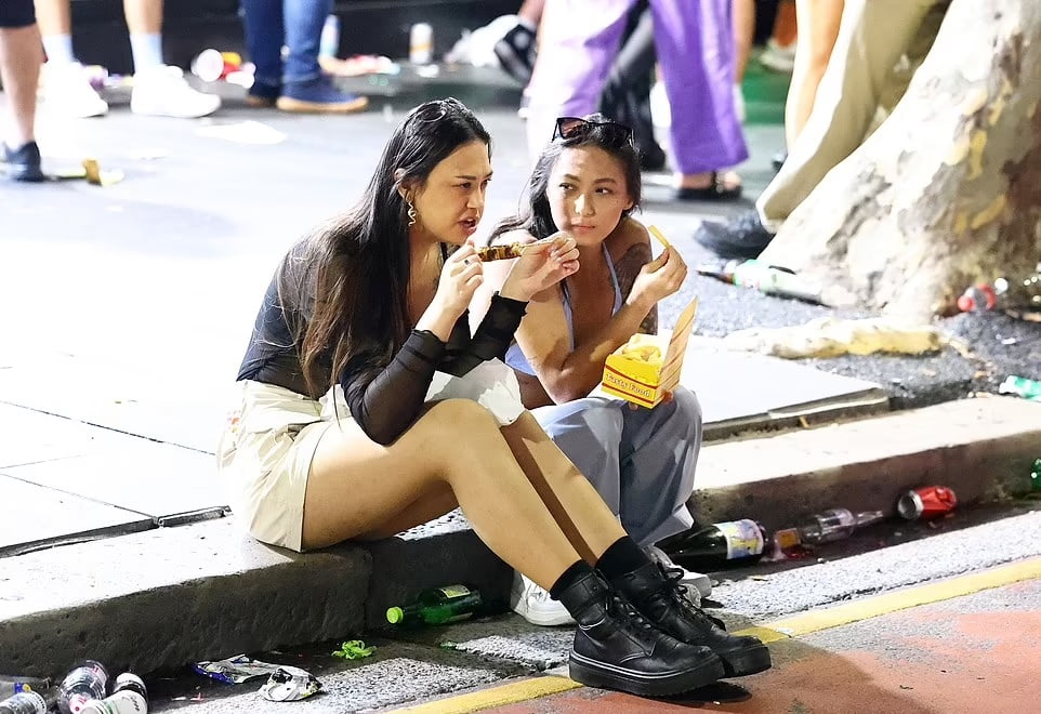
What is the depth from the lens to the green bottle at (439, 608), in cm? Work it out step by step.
Opposite edges: (385, 617), (481, 599)
True size parallel to the image plane ≈ 24.4 cm
Apparent size = √((481 - 385)² + (617 - 599)²) = 98 px
Focal length ≈ 3430 px
Depth = focal length × true size / apparent size = 3430 × 24.4 / 98 = 854.0 cm
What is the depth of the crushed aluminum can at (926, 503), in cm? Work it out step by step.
Opposite edges: (896, 506), (957, 498)
True size parallel to the image plane ≈ 19.5 cm
Apparent size = √((957 - 896)² + (506 - 498)²) = 62 px
Depth = focal length × true size / apparent size = 3430 × 19.5 / 62 = 1078.8 cm
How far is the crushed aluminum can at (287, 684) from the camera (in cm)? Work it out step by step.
Opposite edges: (260, 688), (322, 688)
True size parallel to the image plane ≈ 13.7 cm
Apparent size = 322 - 260 = 62 px
Depth = focal length × true size / apparent size = 3430 × 13.7 / 62 = 757.9 cm
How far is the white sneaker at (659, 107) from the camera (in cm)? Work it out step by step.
Opposite edges: (657, 80), (662, 128)
True size parallel to the image plane ≈ 36.1 cm
Apparent size = √((662 - 657)² + (128 - 80)²) = 48 px
Depth = focal length × true size / apparent size = 3430 × 36.1 / 48 = 2579.6 cm
